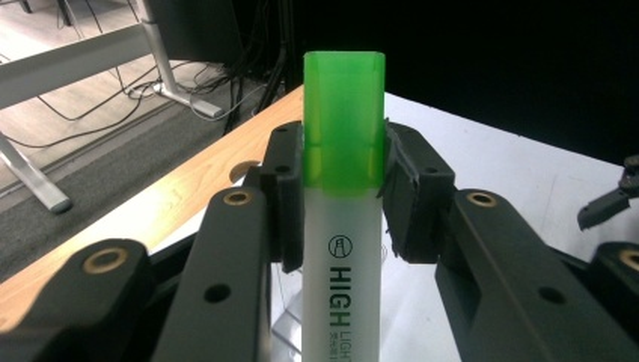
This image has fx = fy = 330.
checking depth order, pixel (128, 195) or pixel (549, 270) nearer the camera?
pixel (549, 270)
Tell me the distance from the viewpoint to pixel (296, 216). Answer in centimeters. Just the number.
8.5
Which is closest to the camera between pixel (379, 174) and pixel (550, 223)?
pixel (379, 174)
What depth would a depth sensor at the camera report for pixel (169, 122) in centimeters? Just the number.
161.1
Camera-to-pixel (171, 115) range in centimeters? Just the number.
165.5
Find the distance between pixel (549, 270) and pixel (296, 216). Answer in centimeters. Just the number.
5.5
